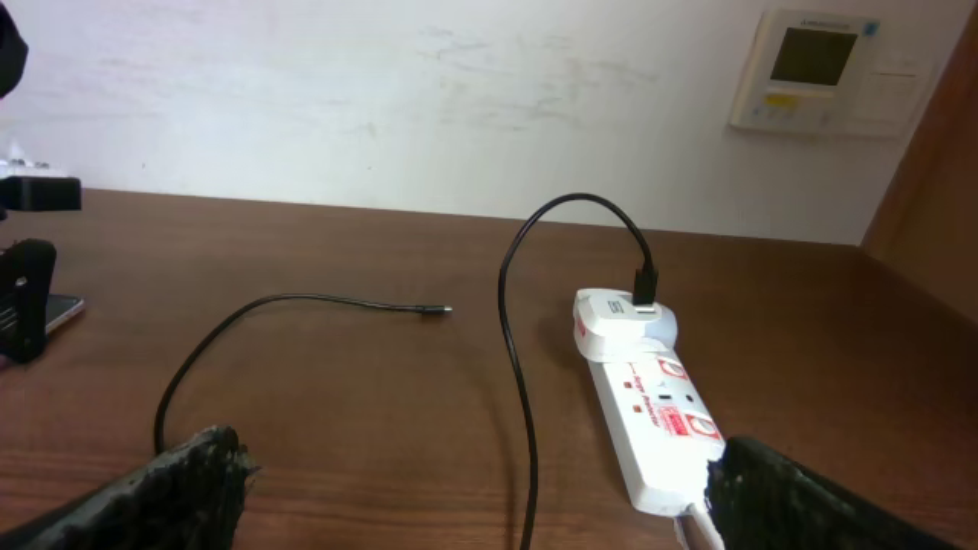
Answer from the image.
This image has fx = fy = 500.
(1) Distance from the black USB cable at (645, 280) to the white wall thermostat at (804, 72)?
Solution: Around 386 mm.
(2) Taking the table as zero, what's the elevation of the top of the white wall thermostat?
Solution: It reaches 260 mm.
